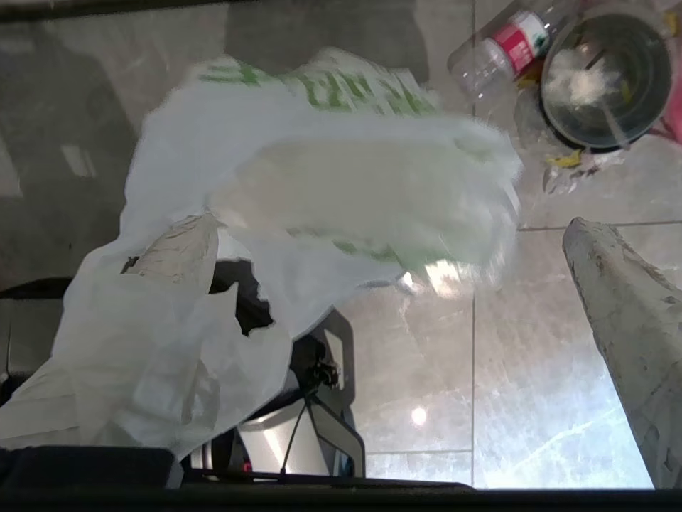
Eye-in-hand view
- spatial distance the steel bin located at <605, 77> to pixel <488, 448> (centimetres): 62.6
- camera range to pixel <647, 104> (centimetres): 58.7
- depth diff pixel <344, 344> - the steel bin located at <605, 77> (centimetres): 20.0
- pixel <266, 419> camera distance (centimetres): 55.7
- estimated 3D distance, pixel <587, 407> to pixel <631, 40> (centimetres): 58.0
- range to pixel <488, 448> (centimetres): 81.3
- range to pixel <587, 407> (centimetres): 77.9
